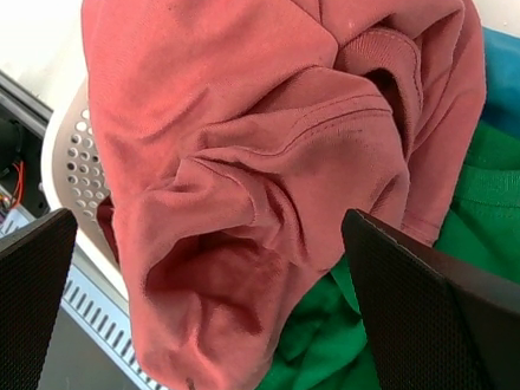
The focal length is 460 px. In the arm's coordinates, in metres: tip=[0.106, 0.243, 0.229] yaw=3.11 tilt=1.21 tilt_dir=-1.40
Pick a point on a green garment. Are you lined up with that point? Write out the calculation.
Green garment: at (511, 221)
Spot straight below the gripper: (261, 231)
Gap right in the image ≈ 0.091 m
Gap up in the image ≈ 0.006 m
Image right, in the arm's axes = (cos(yaw), sin(yaw)) = (cos(3.11), sin(3.11)) = (-1.000, 0.032)
Image up, in the arm's axes = (-sin(yaw), cos(yaw)) = (-0.032, -1.000)
Move = gap right * image right + gap up * image up = 0.091 * (-1.000, 0.032) + 0.006 * (-0.032, -1.000) = (-0.091, -0.003) m
Target = tip + move = (0.106, 0.243) + (-0.091, -0.003) = (0.015, 0.240) m
Distance to move = sqrt((-0.091)^2 + (-0.003)^2) = 0.091 m
Lined up (within 0.02 m)? 0.091 >= 0.02, so no
